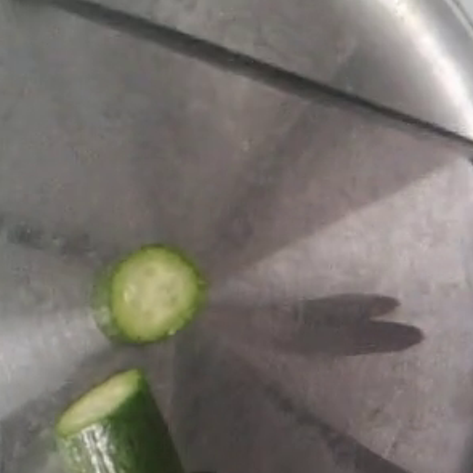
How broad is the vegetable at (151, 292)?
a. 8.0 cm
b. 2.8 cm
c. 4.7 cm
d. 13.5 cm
b
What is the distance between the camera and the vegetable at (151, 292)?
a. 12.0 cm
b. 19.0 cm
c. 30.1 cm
b
